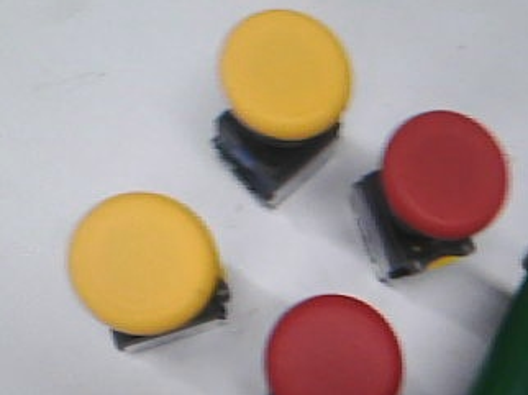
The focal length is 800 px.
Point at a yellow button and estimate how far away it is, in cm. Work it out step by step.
Position in the image: (284, 63)
Edge pixels: (285, 10), (285, 140)
Span in pixels = 140 − 10 = 130 px
Actual span ≈ 3.8 cm
Distance from the camera = focal length × actual span / span in pixels = 800 × 3.8 / 130 = 23.4 cm
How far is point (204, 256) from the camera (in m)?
0.216
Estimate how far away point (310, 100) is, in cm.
22.8
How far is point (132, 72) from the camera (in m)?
0.297
